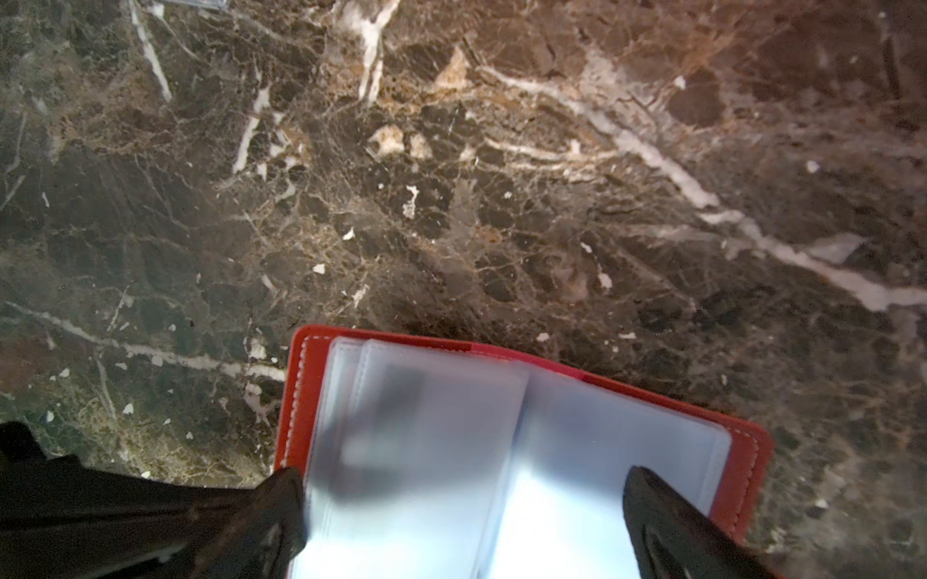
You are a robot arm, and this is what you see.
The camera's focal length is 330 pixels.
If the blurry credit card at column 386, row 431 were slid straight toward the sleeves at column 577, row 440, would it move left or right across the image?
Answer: right
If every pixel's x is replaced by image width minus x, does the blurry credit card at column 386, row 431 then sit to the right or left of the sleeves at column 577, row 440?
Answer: right
